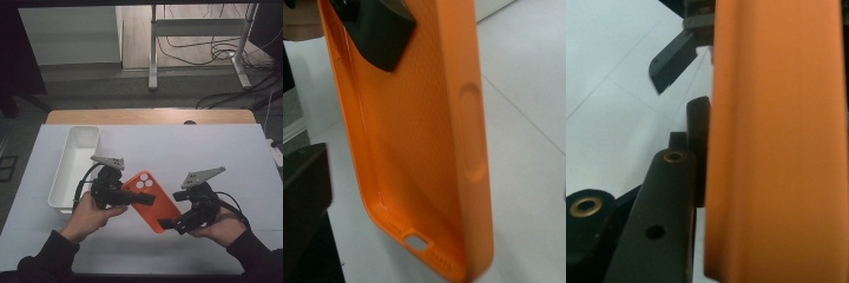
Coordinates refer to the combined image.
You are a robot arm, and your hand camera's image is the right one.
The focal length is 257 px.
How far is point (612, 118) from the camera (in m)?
0.27
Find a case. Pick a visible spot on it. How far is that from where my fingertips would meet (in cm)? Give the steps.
Where the fingertips would meet: at (709, 130), depth ≈ 10.8 cm
Case: at (777, 141), depth ≈ 5.1 cm
Ahead = object depth - fingertip depth = 5.1 - 10.8 = -5.7 cm
Right of the fingertips ≈ 1.1 cm
Down from the fingertips ≈ 0.4 cm
Straight-line distance = sqrt(ahead^2 + right^2 + down^2) = sqrt((-5.7)^2 + 1.1^2 + 0.4^2) = 5.8 cm
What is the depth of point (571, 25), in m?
0.30
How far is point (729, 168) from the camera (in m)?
0.06
